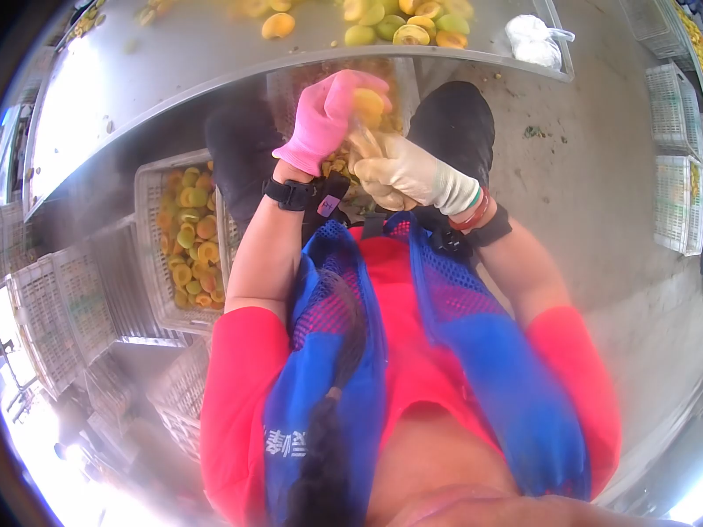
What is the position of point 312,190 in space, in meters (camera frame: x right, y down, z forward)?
(-0.049, -0.090, 0.325)

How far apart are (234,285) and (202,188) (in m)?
0.548

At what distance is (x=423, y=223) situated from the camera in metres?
0.354

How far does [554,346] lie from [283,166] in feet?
1.153

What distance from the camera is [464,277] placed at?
0.294 m

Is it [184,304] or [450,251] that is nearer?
[450,251]

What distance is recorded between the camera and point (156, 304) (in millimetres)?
754

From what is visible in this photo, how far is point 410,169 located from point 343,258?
14.9 cm

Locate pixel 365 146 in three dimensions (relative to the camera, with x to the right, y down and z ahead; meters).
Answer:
(0.012, -0.126, 0.272)

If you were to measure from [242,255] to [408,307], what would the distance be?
21.7cm

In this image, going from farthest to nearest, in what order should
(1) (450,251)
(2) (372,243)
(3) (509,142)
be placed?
(3) (509,142) → (2) (372,243) → (1) (450,251)

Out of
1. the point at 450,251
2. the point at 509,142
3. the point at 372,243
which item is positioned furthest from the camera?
the point at 509,142

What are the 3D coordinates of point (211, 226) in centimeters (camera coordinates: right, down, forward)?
(-43.7, -11.4, 74.8)

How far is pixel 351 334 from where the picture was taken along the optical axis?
22.8 cm

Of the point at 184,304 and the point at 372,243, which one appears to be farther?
the point at 184,304

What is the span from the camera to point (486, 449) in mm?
133

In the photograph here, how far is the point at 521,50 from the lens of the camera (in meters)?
0.323

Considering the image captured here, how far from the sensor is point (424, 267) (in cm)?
31.6

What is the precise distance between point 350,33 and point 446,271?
1.517 ft

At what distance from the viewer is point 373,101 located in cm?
24.0

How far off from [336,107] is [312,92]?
0.119 ft

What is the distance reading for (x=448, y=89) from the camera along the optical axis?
0.394 m
